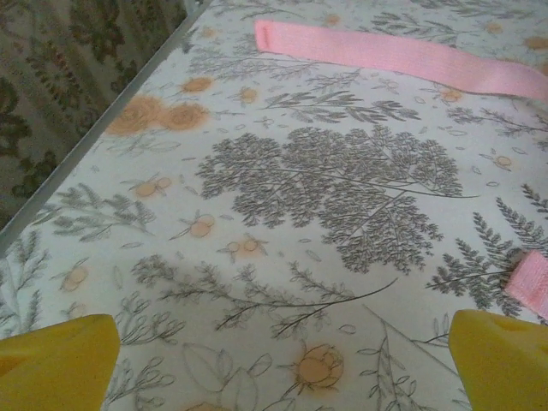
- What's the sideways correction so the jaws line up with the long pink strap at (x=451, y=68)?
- Right by 12.0 centimeters
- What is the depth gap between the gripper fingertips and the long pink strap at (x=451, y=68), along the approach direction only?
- 18.1 centimeters
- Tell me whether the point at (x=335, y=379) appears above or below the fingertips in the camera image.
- Below
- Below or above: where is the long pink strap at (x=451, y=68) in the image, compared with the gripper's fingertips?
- Above
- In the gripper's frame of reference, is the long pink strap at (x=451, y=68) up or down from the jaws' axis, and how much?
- Up by 5.8 centimeters
